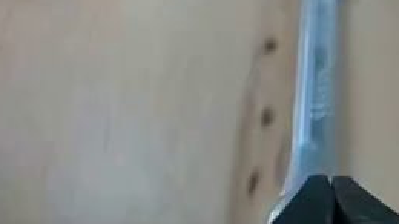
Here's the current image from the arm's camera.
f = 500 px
The range from the camera to point (x=56, y=124) is 137 millimetres.
For point (x=180, y=58) versus point (x=367, y=197), closer to the camera is point (x=367, y=197).
The distance between the lens and the wrench @ (x=316, y=88) is 153 millimetres.
